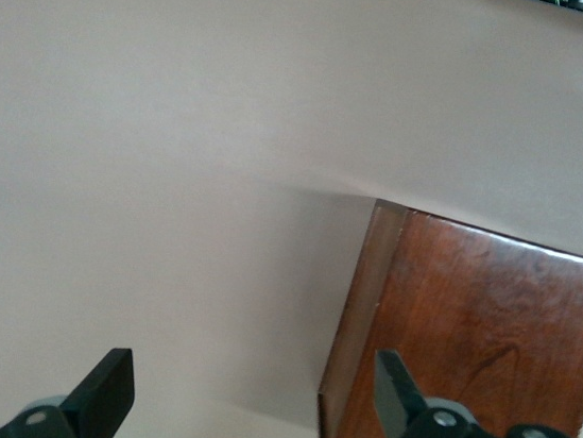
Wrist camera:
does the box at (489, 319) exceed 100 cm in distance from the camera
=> Nope.
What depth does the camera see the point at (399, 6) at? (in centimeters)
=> 63.3 cm.
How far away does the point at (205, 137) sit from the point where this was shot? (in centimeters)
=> 66.5 cm.
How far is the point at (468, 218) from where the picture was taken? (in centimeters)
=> 65.6 cm.
